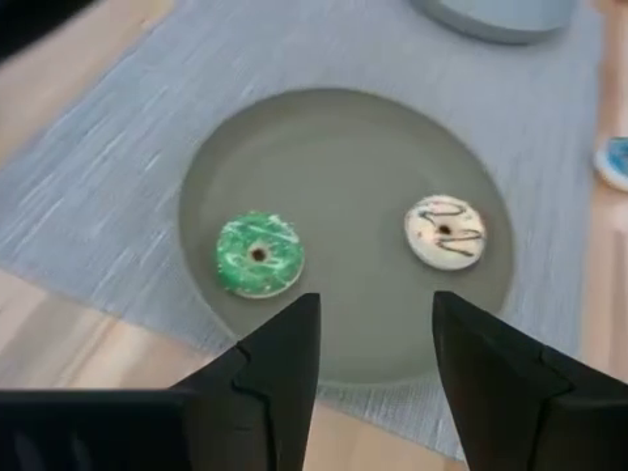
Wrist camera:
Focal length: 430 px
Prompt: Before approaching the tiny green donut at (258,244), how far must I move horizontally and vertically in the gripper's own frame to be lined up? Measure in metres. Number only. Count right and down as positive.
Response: -0.056, 0.025

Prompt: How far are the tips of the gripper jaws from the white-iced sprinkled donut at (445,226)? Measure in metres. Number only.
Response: 0.162

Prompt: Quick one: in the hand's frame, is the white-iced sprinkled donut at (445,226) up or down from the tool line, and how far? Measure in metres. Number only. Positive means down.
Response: 0.026

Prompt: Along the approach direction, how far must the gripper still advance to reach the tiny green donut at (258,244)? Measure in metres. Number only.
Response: 0.119

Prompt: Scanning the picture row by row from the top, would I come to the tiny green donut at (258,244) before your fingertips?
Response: yes

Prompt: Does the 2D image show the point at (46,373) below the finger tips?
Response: yes

